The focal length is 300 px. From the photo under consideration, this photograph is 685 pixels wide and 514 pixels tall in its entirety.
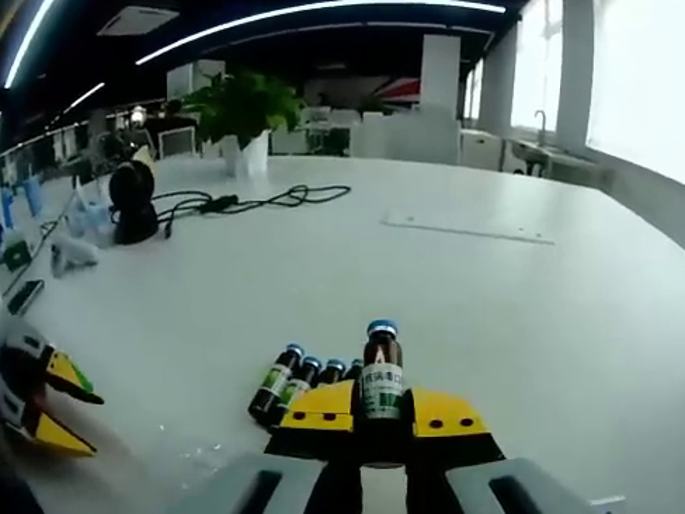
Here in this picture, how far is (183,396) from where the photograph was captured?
193 mm

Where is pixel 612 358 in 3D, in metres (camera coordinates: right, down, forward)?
(0.249, 0.104, 0.181)

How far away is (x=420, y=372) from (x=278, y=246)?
0.911 ft

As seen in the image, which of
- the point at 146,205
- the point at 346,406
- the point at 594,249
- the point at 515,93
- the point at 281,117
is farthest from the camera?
the point at 515,93

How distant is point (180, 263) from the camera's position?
383mm

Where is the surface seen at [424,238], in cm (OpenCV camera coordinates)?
(12.4, -2.8, 43.6)

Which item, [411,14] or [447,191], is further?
[411,14]

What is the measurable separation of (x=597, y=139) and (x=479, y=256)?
2.039 m

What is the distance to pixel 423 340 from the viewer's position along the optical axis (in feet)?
0.810

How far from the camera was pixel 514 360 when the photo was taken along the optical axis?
21.1cm

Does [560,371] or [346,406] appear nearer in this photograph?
[346,406]

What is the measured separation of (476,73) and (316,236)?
622.7cm

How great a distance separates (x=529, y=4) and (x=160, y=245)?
14.616ft

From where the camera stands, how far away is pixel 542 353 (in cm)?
21.2

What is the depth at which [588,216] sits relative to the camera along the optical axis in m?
0.522

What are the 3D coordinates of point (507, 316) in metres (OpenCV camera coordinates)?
(0.164, 0.063, 0.263)

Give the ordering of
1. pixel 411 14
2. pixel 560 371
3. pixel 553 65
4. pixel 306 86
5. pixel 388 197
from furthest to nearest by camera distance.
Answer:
pixel 306 86 > pixel 411 14 > pixel 553 65 > pixel 388 197 > pixel 560 371

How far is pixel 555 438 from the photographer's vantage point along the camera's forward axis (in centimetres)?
13.7

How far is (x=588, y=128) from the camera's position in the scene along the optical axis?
147.8cm

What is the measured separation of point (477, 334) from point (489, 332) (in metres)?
0.013

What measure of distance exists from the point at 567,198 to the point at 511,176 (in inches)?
9.87

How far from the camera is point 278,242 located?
43.3 centimetres

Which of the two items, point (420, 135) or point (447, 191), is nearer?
point (447, 191)
